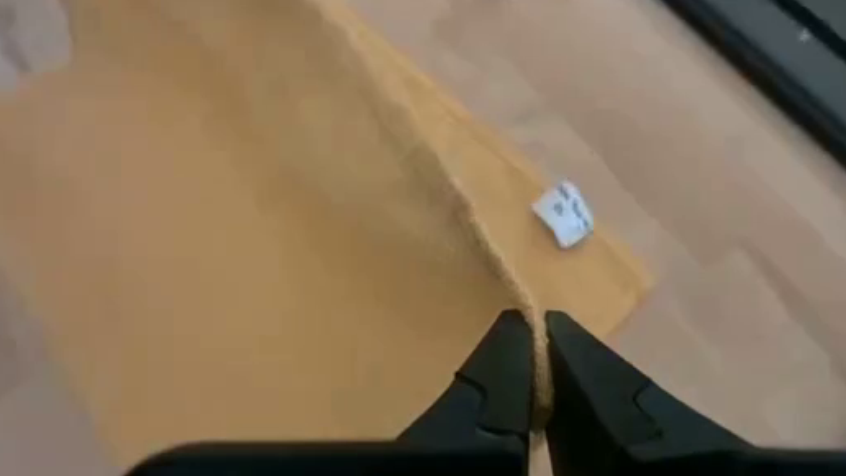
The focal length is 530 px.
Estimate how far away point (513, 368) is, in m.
0.077
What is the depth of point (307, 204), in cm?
39.6
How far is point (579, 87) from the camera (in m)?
0.449
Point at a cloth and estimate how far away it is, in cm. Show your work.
Position in the image: (256, 227)
Endpoints: (89, 411), (394, 52)
Apparent size = sqrt((394 - 89)^2 + (411 - 52)^2) = 471 px
Physical size ≈ 34.4 cm
Distance = focal length * physical size / apparent size = 530 * 34.4 / 471 = 38.7 cm
